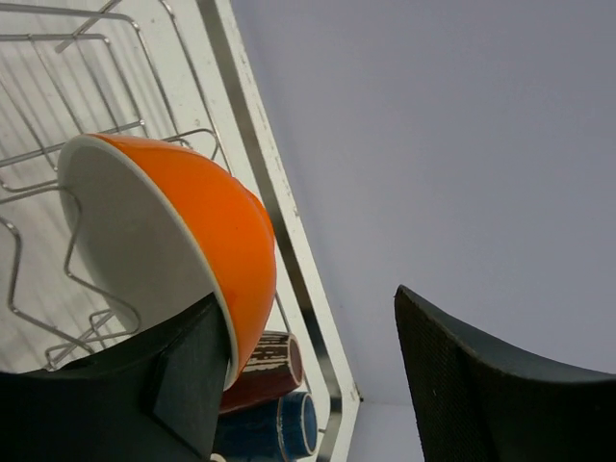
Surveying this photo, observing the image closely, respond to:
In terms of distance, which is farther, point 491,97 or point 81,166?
point 491,97

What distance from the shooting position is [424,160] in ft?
1.793

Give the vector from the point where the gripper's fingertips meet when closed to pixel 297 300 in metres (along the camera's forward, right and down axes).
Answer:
(0.190, -0.015, 0.039)

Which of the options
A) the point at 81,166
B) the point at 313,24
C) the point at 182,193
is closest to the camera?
the point at 182,193

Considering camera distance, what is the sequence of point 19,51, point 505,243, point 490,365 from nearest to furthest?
point 490,365 → point 19,51 → point 505,243

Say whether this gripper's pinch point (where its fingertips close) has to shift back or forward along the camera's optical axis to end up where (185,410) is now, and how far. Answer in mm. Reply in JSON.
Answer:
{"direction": "back", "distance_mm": 57}

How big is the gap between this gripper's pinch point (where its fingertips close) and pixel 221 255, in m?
0.040

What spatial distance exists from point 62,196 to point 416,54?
17.69 inches

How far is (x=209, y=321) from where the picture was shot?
4.39 inches

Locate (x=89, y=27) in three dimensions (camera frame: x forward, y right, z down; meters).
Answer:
(0.284, -0.172, -0.159)

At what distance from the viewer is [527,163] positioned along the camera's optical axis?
0.510 m

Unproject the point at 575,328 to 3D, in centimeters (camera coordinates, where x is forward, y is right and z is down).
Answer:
(61.5, 42.6, 15.1)

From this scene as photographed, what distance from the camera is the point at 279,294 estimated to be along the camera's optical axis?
0.523 meters

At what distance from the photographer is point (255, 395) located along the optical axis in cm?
28.6

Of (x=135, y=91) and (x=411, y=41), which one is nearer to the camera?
(x=135, y=91)

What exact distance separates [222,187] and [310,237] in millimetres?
519

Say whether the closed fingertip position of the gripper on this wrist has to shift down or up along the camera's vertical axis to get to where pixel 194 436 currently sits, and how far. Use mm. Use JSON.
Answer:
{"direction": "down", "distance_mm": 35}

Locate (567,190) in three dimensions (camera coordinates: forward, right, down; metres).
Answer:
(0.513, 0.345, -0.064)

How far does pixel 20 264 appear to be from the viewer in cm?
22.5

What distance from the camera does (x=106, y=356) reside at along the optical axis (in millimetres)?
77

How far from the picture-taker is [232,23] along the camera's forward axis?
0.486 m

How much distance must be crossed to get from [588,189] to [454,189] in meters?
0.171

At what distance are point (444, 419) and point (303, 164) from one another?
53.7 cm

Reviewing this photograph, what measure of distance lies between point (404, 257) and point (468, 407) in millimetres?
572

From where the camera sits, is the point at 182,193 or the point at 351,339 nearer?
the point at 182,193

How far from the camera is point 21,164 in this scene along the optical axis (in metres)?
0.231

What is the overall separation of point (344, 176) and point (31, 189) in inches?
16.80
